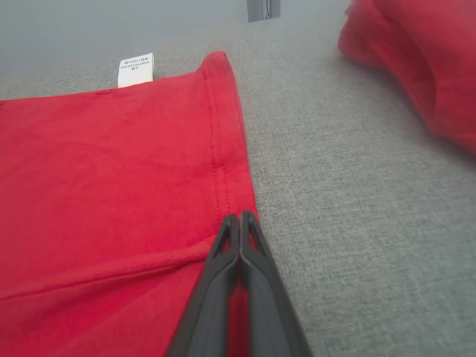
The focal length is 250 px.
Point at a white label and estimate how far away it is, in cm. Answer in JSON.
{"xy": [136, 67], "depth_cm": 19.5}
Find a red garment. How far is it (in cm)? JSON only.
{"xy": [83, 185], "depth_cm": 13.6}
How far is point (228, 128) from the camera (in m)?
0.145
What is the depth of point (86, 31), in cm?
50.4
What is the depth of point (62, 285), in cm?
10.5
